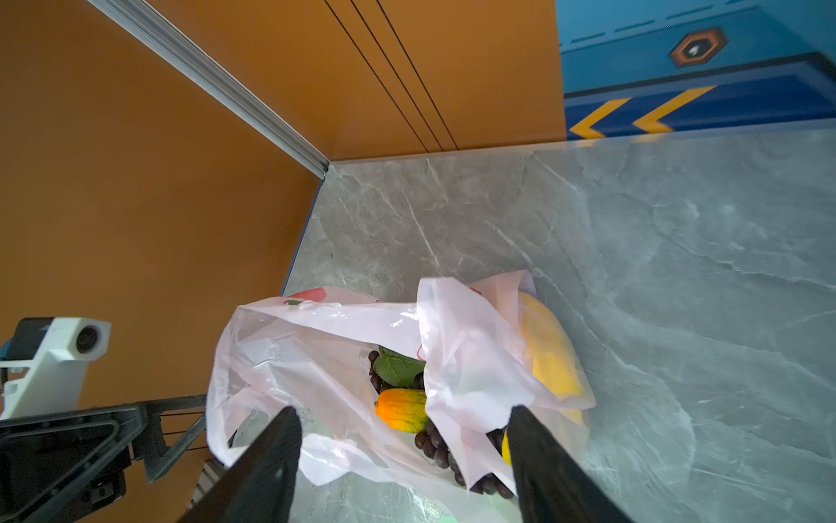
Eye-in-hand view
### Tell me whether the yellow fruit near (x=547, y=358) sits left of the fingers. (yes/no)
no

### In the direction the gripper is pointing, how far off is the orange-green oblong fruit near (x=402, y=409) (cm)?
Something like 17.9 cm.

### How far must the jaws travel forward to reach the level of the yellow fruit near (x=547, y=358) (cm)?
Estimated 18.8 cm.

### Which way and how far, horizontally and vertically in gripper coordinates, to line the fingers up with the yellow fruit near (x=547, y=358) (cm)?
Aligning the claw with the yellow fruit near (x=547, y=358) in the tool frame takes 15.5 cm right and 15.7 cm down.

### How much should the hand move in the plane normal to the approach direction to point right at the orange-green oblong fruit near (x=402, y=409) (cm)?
Move the gripper 1.0 cm left and 22.8 cm down.

